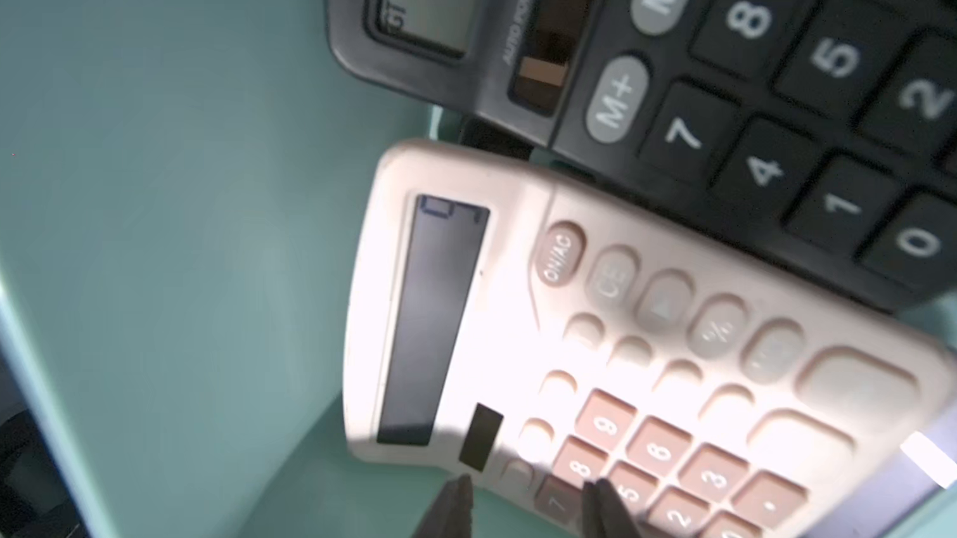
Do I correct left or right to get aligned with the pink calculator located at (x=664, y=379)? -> Right.
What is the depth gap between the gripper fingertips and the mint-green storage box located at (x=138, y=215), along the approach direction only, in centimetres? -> Around 0.9 cm.
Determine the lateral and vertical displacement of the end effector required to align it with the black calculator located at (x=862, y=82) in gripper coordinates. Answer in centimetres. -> Right 5.9 cm and up 8.0 cm.
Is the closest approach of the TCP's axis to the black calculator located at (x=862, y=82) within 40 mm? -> Nope.
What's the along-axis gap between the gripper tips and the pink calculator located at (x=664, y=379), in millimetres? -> Around 26 mm.
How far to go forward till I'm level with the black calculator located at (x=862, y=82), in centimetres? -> Around 1.9 cm.
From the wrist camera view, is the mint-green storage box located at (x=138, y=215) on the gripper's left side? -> Yep.
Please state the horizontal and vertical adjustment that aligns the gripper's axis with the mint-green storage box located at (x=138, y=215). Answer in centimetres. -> Left 7.2 cm and up 6.0 cm.
